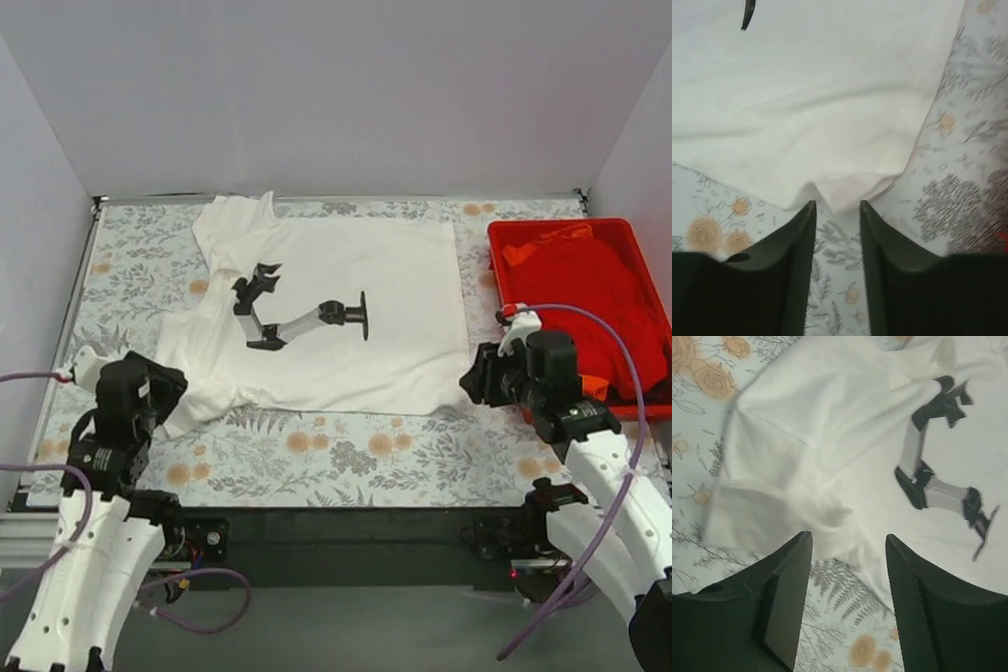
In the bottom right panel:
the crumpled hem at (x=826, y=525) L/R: left
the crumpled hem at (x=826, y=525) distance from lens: 292 millimeters
